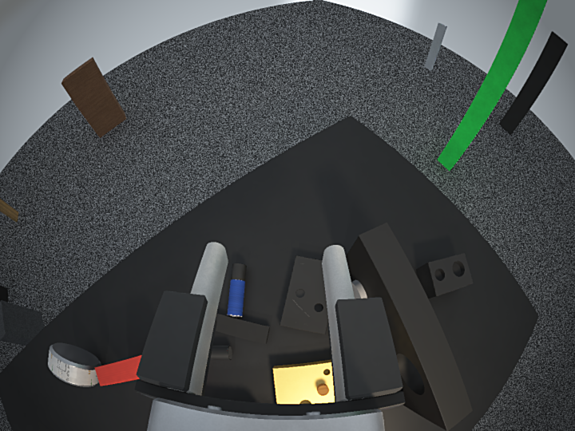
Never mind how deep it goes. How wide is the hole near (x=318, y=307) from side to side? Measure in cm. roughly 1.1 centimeters
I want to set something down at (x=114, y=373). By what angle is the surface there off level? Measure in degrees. roughly 0 degrees
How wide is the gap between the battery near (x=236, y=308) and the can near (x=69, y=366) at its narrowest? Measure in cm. roughly 21.9 centimeters
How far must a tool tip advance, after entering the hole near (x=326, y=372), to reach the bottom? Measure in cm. roughly 1.2 centimeters
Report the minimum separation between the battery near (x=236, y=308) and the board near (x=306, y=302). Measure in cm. roughly 4.7 centimeters
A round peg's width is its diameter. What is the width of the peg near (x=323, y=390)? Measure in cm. roughly 1.3 centimeters
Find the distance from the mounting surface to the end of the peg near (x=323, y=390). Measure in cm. roughly 0.9 centimeters
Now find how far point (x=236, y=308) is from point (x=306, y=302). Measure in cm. roughly 8.2 centimeters
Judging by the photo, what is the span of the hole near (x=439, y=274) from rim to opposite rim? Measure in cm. roughly 1.6 centimeters
